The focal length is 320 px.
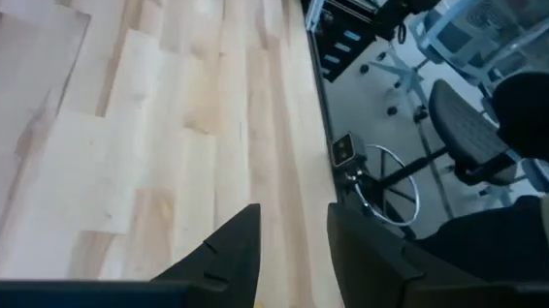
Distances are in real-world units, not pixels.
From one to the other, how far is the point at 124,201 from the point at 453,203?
2269 mm

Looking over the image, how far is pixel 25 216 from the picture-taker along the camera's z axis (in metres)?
0.267

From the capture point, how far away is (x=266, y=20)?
1.977 ft

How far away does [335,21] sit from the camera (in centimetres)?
76.5

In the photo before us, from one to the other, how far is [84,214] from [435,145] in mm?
2523

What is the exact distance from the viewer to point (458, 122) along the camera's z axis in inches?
45.53

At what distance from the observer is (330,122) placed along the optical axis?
54.4cm

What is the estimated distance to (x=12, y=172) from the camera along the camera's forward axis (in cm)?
27.8

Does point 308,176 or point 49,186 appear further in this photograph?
point 308,176

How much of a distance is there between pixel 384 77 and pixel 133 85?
243.1 cm

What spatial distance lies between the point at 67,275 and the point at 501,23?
234.6cm

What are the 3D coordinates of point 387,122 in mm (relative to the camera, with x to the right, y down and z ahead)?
(790, -220, 2215)

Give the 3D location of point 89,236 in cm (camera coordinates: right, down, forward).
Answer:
(-17.1, 7.7, 28.4)

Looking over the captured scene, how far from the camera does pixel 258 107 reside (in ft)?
1.562

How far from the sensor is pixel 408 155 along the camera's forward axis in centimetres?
214.9

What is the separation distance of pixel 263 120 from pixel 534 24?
224.6 cm

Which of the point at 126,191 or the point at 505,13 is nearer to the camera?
the point at 126,191

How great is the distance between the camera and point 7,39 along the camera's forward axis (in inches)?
13.24

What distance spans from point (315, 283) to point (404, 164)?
1.883 metres

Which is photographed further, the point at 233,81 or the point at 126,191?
the point at 233,81

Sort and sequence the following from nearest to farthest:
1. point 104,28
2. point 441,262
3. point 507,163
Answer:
1. point 441,262
2. point 104,28
3. point 507,163

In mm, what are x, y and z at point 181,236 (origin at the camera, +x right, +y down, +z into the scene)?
(-97, 87, 326)

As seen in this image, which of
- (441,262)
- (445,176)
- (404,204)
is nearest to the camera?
(441,262)
